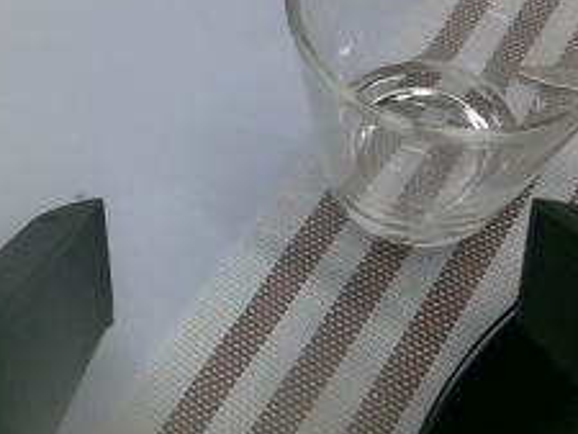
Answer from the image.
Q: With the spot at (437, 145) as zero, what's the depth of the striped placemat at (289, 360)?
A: About 7.0 cm
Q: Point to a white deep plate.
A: Not found
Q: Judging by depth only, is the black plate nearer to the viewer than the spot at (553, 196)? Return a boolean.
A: True
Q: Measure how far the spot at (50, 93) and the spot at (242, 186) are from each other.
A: About 9.2 cm
